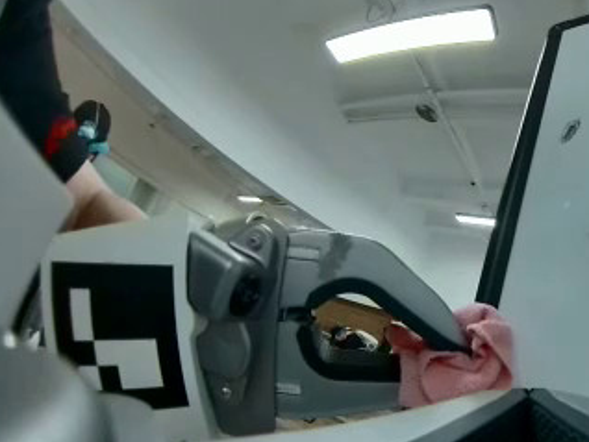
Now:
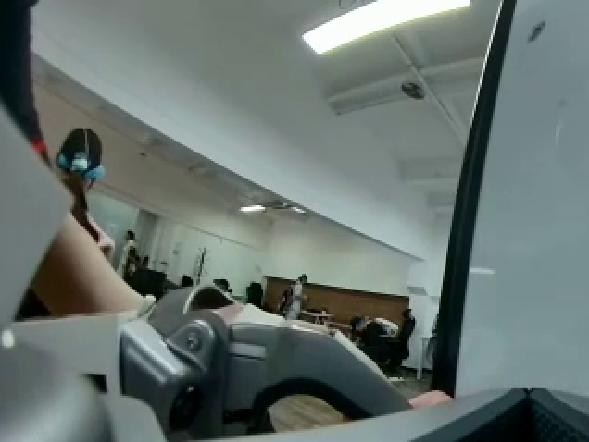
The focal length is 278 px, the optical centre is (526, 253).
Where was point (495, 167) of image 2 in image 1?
[517, 281]
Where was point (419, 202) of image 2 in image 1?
[417, 219]
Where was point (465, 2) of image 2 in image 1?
[490, 36]
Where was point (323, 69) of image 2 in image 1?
[340, 77]
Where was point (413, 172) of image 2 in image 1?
[415, 190]
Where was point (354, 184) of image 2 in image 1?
[355, 193]
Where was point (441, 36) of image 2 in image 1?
[461, 62]
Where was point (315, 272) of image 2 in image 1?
hidden
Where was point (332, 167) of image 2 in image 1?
[335, 174]
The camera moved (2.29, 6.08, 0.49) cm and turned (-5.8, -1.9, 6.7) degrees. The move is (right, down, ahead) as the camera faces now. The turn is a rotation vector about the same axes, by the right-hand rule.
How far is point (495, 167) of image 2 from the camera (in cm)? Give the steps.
In image 1: (517, 281)
Lens distortion: small
Corrected for the turn = (517, 281) rotated by (5.8, 1.9, -6.7) degrees = (528, 253)
Disparity in y = 253 - 167 = 86 px
Pixels from centre = 253 - 253 = 0 px
Depth = (focal length · move down - pixels from centre · move ahead) / disparity = (278 · 6.08 - 0 · 0.49) / 86 = (1690.24 - 0) / 86 = 1690.24 / 86 = 19.7 cm
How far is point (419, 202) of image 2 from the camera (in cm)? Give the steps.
In image 1: (417, 219)
Lens distortion: small
Corrected for the turn = (417, 219) rotated by (5.8, 1.9, -6.7) degrees = (421, 203)
Disparity in x = 421 - 419 = 2 px, too small to triangulate
Estimated depth ≈ 480.3 cm
